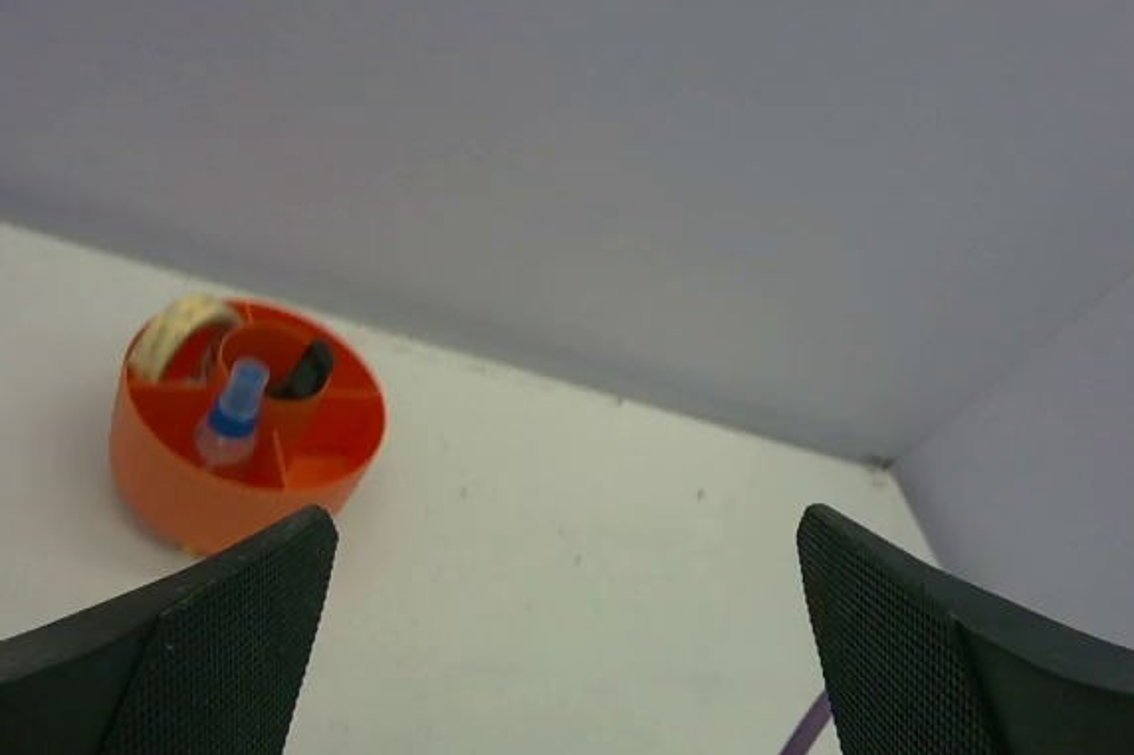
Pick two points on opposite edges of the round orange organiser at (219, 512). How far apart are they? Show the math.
Physical size ≈ 15.7 cm
Edge pixels: (111, 460), (374, 378)
Size in pixels = sqrt((374 - 111)^2 + (460 - 378)^2) = 275 px
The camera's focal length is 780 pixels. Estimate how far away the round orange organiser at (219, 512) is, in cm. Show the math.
Depth = focal length * physical size / size in pixels = 780 * 15.7 / 275 = 44.5 cm
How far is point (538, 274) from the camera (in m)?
0.702
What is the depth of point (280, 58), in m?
0.516
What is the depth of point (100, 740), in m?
0.081
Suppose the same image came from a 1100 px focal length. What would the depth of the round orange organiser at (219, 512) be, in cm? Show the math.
Depth = focal length * physical size / size in pixels = 1100 * 15.7 / 275 = 62.8 cm
